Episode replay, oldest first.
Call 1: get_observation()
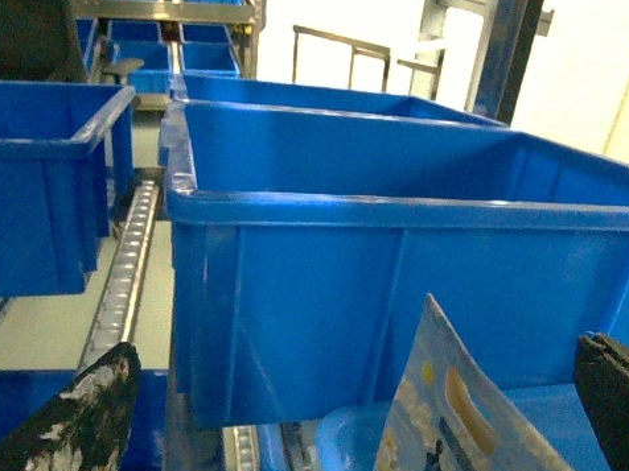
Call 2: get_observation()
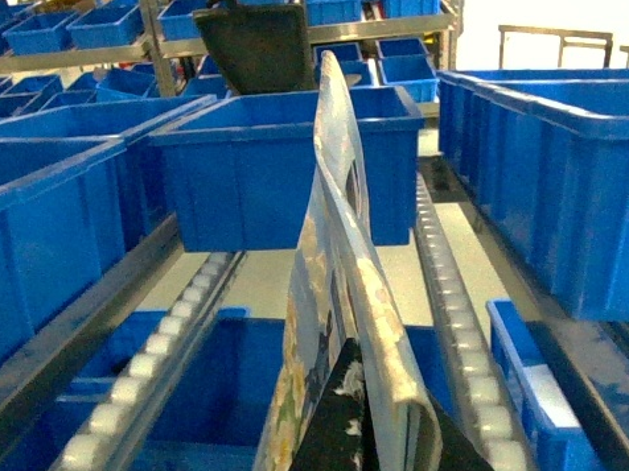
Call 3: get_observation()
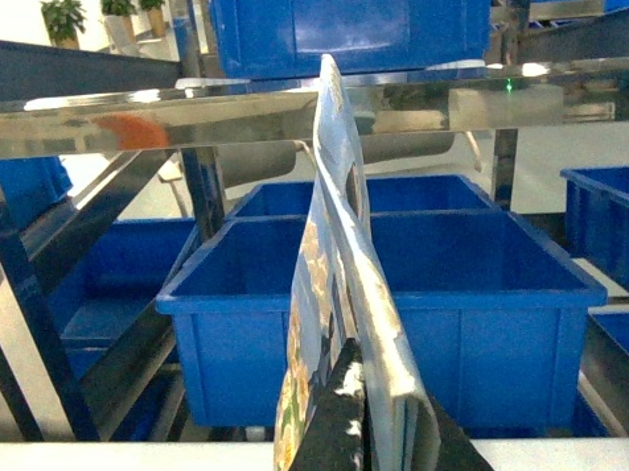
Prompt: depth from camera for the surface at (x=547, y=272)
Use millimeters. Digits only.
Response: 643

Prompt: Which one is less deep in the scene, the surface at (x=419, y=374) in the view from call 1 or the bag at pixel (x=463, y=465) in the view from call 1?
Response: bag at pixel (x=463, y=465) in the view from call 1

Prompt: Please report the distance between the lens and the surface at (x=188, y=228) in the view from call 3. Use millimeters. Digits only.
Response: 1381

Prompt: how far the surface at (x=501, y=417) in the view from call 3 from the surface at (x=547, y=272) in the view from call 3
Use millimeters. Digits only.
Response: 183

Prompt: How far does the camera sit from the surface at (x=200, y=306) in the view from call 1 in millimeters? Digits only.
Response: 320

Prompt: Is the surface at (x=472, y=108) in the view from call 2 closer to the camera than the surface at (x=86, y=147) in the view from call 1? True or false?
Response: false

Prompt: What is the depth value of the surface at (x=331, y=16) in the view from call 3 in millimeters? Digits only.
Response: 626

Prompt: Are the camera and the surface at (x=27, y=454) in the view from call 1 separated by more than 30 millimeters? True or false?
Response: true

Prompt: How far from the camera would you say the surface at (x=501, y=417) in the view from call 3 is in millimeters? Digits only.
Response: 590

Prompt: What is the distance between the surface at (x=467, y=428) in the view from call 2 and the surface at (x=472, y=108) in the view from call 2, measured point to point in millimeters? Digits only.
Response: 524

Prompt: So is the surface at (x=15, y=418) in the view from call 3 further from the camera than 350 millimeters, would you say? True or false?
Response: true

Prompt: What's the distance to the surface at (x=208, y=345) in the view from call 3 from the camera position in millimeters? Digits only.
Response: 598

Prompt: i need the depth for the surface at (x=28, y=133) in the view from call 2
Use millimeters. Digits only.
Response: 954

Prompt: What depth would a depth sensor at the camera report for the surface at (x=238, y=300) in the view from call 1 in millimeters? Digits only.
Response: 320

